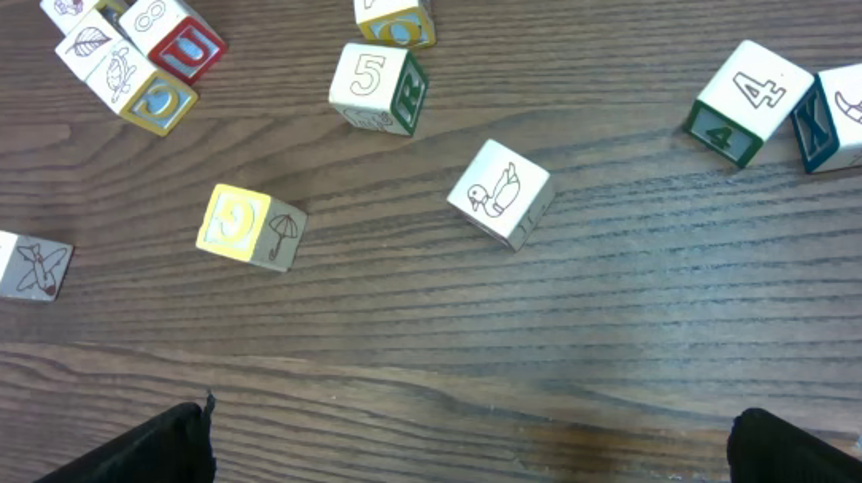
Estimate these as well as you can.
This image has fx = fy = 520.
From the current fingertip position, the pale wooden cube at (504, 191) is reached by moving 0.01 metres to the right, 0.01 metres up and 0.12 metres forward.
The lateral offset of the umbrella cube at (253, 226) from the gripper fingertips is 0.10 metres to the left.
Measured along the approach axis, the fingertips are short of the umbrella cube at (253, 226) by 0.13 metres.
